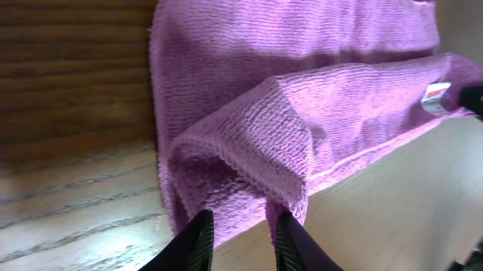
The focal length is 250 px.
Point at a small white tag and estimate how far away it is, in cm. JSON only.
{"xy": [436, 89], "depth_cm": 22.4}
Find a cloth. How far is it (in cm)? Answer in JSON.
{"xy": [292, 78], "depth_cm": 13.5}
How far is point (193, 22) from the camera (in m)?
0.114
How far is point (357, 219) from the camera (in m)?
0.246
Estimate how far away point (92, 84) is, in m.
0.099
